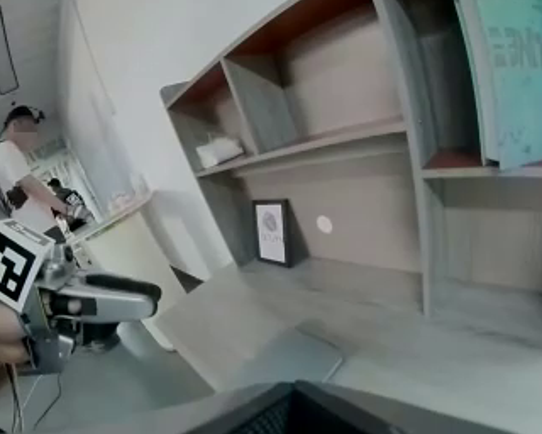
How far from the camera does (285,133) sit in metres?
0.570

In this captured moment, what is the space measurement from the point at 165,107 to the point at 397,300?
776mm

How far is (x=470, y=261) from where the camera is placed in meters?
0.413

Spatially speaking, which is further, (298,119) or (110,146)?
(110,146)

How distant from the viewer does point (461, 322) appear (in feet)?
1.150

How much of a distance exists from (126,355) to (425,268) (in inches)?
69.41

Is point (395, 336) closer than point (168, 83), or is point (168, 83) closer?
point (395, 336)

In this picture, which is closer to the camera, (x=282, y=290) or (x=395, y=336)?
(x=395, y=336)

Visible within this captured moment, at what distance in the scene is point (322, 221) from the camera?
0.670 m

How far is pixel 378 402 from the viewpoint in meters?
0.072

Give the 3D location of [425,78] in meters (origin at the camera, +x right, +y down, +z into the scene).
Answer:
(0.233, -0.224, 0.341)

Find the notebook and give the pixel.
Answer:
[270, 358]

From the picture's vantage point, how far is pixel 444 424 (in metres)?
0.052

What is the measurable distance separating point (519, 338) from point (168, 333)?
802 mm

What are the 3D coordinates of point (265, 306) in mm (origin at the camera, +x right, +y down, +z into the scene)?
(-17, 223, 615)

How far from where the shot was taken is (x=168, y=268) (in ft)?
4.141

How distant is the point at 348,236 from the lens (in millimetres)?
628

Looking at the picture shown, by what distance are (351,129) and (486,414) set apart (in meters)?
0.477
